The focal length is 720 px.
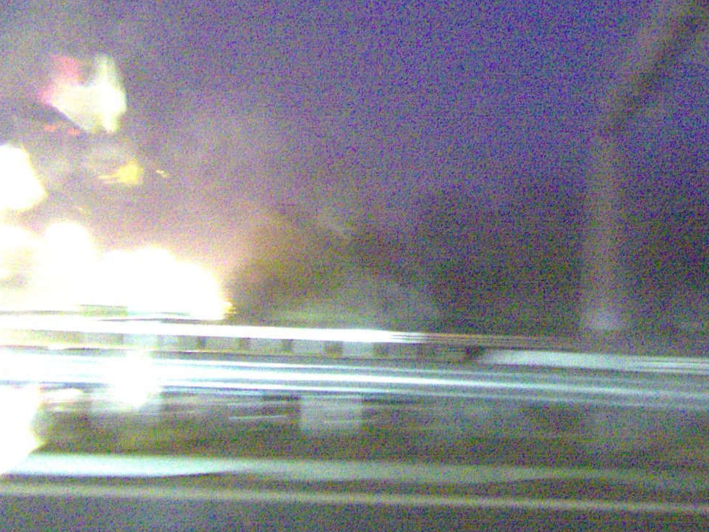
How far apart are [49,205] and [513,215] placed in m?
19.8

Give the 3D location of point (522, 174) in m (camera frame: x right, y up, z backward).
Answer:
(8.66, 4.55, -36.54)

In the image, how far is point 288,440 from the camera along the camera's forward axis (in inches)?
257

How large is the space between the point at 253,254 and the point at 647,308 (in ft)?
103

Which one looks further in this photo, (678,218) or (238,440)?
(678,218)

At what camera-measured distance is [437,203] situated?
58143mm

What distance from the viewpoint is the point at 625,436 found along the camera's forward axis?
20.8 feet

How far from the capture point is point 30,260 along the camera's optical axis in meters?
26.9

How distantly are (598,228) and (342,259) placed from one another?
54.8 ft

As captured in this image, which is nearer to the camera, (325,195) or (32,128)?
(32,128)

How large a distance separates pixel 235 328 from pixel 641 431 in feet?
50.7

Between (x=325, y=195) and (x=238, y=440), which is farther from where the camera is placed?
(x=325, y=195)

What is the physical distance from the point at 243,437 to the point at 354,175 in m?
30.5

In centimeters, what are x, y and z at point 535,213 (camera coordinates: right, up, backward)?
(850, 242, -3320)

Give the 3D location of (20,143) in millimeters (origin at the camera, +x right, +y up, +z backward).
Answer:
(-10947, 3877, -26791)

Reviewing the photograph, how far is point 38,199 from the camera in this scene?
2694 cm

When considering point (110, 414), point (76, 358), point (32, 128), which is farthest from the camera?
point (32, 128)

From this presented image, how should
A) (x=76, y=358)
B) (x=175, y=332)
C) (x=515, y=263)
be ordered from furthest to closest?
(x=515, y=263)
(x=175, y=332)
(x=76, y=358)

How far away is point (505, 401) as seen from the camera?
6417 mm

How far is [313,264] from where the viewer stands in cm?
3250

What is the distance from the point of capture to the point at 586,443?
20.8ft

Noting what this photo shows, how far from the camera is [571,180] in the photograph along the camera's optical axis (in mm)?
29495

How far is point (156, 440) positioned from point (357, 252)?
93.5ft
